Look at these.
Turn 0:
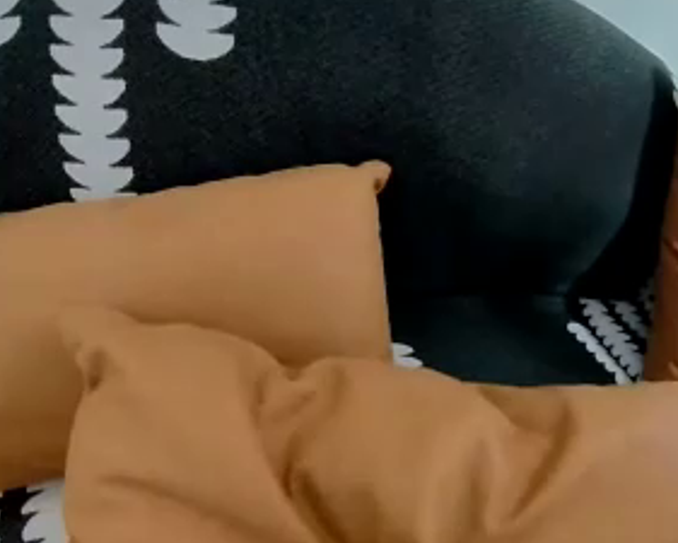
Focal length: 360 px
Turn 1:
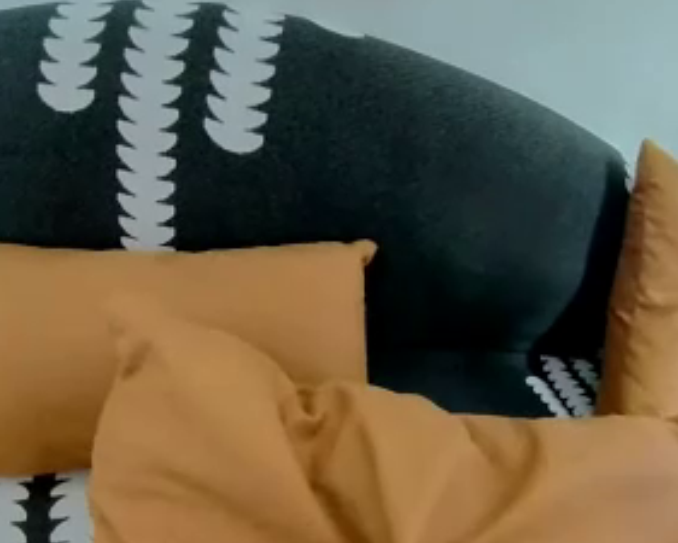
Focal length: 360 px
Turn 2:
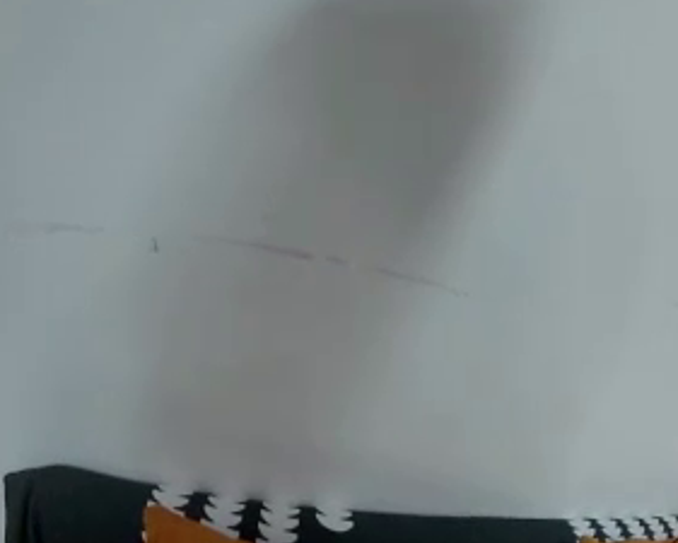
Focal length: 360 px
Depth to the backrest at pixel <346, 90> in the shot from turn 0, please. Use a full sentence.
Judging by eye, the backrest at pixel <346, 90> in the shot from turn 0 is 9.5 in from the camera.
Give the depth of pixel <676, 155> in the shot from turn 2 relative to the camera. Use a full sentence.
The distance between the camera and pixel <676, 155> in the shot from turn 2 comes out to 14.2 in.
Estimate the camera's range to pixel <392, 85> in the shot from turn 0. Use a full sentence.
The image puts pixel <392, 85> in the shot from turn 0 at a depth of 9.7 in.
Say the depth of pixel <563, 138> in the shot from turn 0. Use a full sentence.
Pixel <563, 138> in the shot from turn 0 sits 11.4 in from the camera.
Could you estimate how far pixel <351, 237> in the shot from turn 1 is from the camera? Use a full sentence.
Pixel <351, 237> in the shot from turn 1 appears at a camera distance of 13.0 in.
